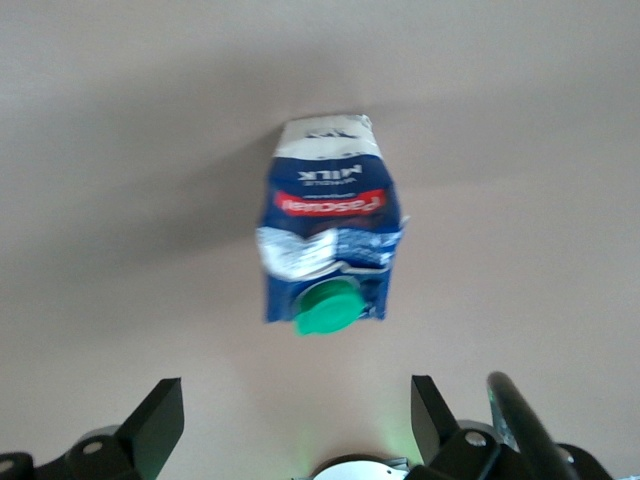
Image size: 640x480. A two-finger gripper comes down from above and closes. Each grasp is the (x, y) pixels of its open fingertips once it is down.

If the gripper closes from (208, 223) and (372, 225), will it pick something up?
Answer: No

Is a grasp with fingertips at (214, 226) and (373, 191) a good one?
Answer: No

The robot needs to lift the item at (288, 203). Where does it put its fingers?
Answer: [[244, 254], [407, 250]]

